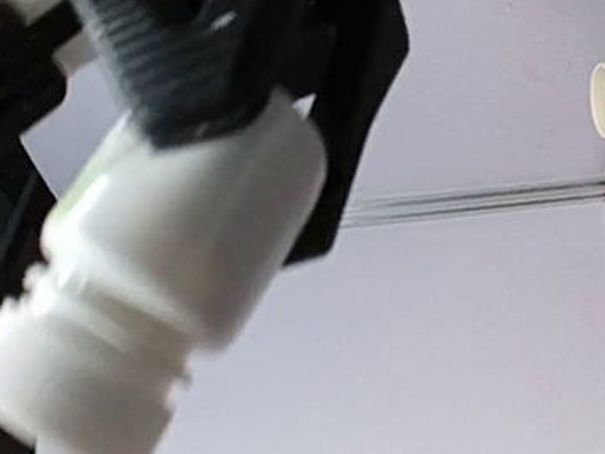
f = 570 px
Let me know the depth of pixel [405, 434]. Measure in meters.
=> That's 0.729 m.
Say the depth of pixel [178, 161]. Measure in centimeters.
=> Pixel [178, 161] sits about 7.0 cm away.
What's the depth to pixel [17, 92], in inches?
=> Pixel [17, 92] sits about 5.6 in away.
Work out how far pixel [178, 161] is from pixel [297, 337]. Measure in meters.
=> My estimate is 0.815 m.
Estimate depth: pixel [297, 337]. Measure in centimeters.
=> Approximately 86.5 cm.
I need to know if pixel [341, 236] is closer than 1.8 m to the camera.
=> Yep
